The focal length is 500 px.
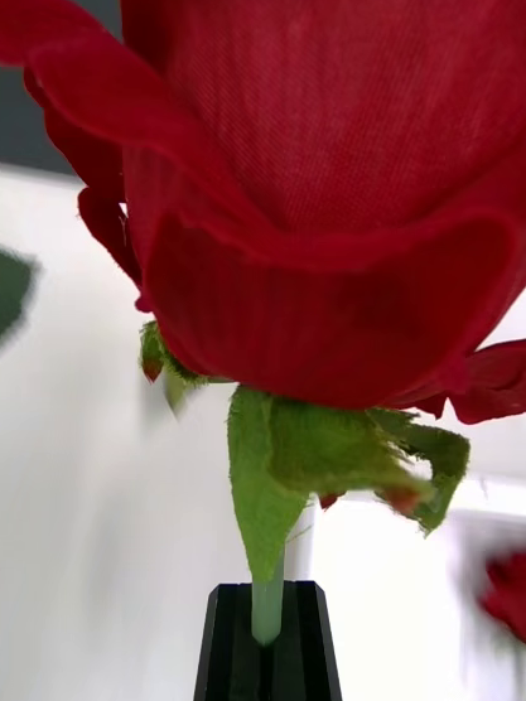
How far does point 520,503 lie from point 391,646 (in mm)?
139

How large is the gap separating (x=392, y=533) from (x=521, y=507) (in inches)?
4.05

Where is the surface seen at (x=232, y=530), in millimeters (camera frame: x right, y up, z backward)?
(-21, -123, -339)

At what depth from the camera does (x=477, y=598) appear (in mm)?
341

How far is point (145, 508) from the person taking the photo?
1.098 ft

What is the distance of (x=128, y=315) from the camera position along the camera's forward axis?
1.180ft

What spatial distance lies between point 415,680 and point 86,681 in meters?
0.213

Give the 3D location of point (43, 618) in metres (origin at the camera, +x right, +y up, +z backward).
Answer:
(-0.141, -0.172, -0.313)

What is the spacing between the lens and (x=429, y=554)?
0.343 m

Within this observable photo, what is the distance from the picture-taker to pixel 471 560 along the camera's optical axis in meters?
0.346

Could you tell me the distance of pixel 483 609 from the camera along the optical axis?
1.113 ft

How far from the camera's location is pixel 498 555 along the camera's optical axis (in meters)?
0.348

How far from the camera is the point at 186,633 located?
0.322m

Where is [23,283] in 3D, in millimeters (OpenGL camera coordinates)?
(-171, 48, -350)

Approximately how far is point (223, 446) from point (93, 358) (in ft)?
0.365

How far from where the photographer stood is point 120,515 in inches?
13.07

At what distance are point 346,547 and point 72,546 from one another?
0.183 metres

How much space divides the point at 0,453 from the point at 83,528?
0.250 ft
